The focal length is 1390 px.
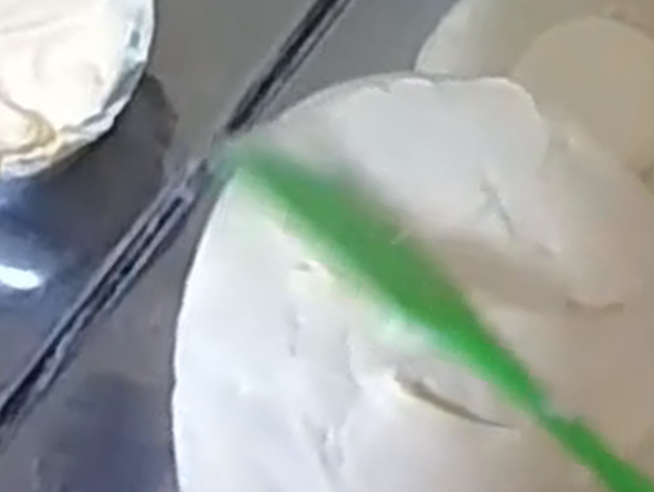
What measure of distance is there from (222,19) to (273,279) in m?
0.48

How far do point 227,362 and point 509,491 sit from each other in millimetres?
98

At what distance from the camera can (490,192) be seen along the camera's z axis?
433 mm

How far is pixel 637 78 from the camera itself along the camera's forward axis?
0.80 m

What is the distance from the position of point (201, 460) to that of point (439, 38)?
0.48 meters

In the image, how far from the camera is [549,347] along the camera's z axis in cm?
42.7

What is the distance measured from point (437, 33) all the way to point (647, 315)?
15.13 inches

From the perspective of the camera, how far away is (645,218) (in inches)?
18.92

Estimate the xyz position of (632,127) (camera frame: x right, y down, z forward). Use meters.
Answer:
(0.172, -0.067, 0.791)

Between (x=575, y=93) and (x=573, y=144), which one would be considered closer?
(x=573, y=144)

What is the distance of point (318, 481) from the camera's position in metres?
0.39

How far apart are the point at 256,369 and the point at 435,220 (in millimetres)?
74

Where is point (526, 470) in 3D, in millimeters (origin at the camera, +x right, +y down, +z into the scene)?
(59, 67, 420)

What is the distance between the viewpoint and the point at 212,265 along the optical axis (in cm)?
38.4

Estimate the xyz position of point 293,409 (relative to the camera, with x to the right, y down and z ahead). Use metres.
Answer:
(-0.009, 0.045, 0.384)

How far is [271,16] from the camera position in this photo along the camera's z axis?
0.84m

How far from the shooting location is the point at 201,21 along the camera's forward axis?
0.84 m

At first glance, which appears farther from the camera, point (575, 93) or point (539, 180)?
point (575, 93)

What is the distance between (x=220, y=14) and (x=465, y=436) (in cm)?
48.7

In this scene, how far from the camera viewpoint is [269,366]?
0.38 meters
